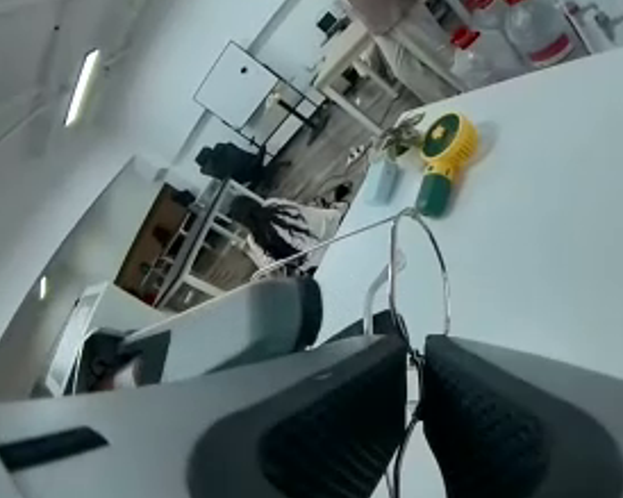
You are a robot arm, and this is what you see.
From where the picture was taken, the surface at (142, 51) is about 465 cm away.
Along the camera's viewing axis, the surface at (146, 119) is 542 cm out.
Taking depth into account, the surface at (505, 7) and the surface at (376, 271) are 142 cm apart.
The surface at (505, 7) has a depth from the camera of 108 cm.
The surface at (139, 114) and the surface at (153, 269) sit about 261 cm from each other.
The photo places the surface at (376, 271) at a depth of 48 cm.
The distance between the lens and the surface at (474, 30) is 124 cm.
